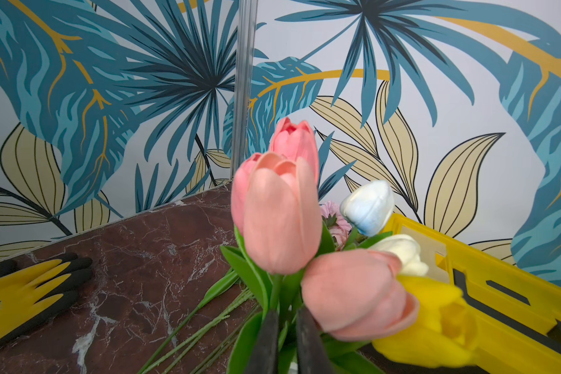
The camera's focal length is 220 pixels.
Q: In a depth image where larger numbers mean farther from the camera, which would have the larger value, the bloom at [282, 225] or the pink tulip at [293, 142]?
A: The pink tulip
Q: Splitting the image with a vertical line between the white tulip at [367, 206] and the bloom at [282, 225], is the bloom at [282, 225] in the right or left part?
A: Left
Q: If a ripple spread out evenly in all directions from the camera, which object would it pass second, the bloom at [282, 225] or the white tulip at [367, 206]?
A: The white tulip
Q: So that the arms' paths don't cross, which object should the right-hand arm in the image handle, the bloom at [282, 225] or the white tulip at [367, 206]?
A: The white tulip
